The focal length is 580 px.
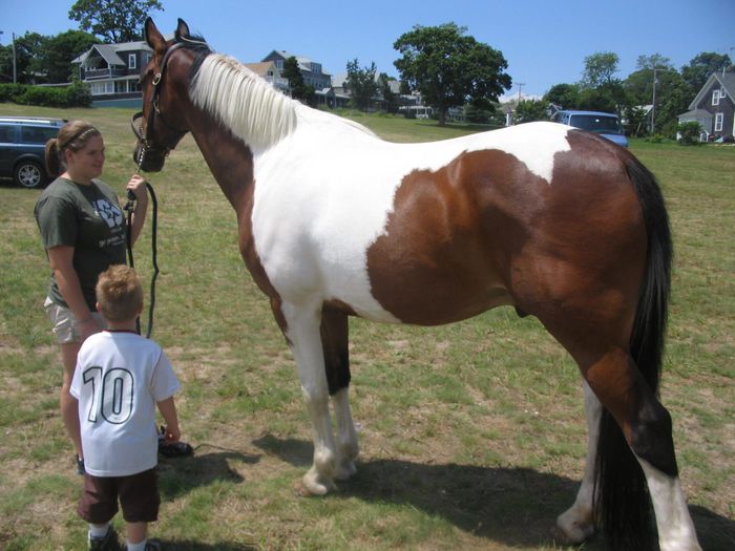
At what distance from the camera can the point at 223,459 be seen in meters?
3.60

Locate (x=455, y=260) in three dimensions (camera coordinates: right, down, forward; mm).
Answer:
(381, -64, 2529)

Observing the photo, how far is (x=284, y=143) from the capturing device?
3.23 meters

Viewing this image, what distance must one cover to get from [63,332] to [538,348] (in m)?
3.95

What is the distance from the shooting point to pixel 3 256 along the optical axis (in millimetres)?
7891

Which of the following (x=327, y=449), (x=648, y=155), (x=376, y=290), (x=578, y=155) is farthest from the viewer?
(x=648, y=155)

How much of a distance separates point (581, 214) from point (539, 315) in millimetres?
438

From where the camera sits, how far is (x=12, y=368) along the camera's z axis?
4.65 m

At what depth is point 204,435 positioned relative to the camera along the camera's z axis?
3877mm

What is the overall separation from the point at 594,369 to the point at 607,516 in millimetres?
821

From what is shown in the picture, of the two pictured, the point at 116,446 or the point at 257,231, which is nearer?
the point at 116,446

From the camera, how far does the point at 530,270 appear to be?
2.33 meters

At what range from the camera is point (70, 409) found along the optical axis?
3.12m

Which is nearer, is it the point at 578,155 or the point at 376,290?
the point at 578,155

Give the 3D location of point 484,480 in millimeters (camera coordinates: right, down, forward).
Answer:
(684, 1196, 3396)

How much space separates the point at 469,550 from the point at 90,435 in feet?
5.92

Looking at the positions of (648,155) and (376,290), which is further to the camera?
(648,155)

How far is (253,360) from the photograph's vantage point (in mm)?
5012

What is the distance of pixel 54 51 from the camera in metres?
71.5

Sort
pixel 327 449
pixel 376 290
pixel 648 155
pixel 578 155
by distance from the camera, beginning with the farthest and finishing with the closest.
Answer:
pixel 648 155 > pixel 327 449 > pixel 376 290 > pixel 578 155

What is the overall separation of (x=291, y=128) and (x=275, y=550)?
2.19m

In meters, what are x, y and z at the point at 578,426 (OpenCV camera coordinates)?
(1.44, 1.04, 3.98)

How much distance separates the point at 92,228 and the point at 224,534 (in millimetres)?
1670
